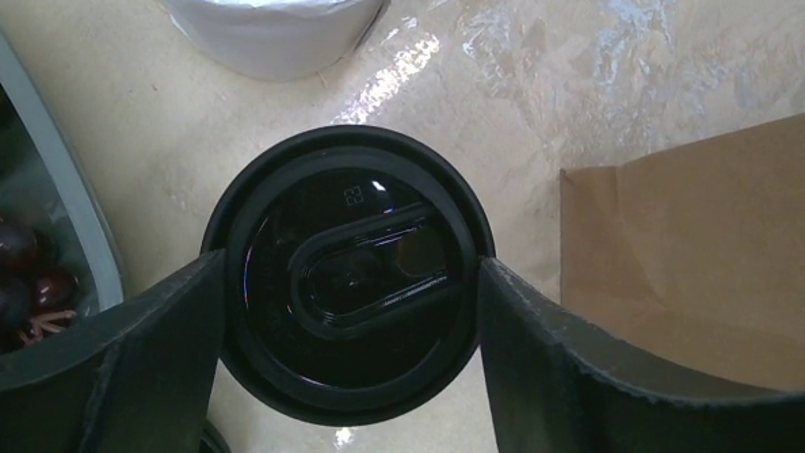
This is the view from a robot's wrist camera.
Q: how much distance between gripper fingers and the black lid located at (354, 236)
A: 1.2 cm
